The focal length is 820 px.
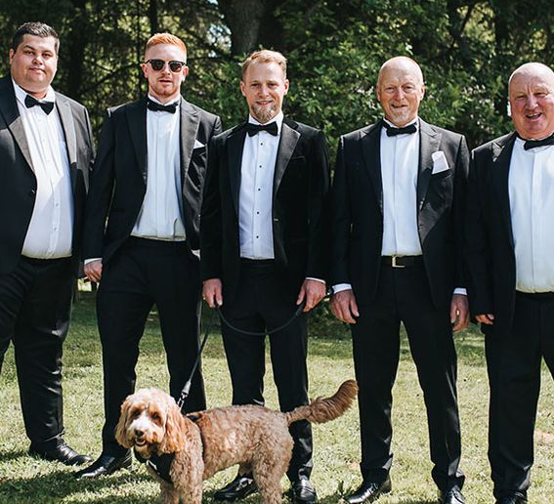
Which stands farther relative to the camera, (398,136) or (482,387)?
(482,387)

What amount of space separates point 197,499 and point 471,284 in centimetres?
180

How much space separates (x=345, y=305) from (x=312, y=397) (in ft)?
11.2

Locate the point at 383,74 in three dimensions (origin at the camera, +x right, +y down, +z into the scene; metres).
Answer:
(0.59, -0.99, 4.51)

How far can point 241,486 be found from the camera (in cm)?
474

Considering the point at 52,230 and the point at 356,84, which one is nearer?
the point at 52,230

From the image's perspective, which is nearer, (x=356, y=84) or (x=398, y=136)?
(x=398, y=136)

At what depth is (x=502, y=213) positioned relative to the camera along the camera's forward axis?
14.2 feet

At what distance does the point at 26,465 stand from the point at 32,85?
234 centimetres

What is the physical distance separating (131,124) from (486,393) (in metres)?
4.76

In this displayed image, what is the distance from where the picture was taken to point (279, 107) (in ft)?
15.3

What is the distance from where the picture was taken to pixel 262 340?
471cm

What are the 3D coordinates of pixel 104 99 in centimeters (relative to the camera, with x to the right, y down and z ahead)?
(-383, -339, 1800)

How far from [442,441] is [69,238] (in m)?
2.48

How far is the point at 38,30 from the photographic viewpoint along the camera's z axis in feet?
15.9

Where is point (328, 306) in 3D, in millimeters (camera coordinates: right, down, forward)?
(795, 830, 12574)

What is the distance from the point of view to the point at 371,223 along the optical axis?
4498 millimetres

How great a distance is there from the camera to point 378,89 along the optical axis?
4.59 metres

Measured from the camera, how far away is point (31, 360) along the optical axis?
5237 millimetres

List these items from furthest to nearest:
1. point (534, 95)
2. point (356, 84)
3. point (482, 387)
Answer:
1. point (356, 84)
2. point (482, 387)
3. point (534, 95)

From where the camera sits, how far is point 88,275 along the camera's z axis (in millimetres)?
4858

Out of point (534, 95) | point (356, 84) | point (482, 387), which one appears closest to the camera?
point (534, 95)

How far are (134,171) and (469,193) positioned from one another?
1928mm
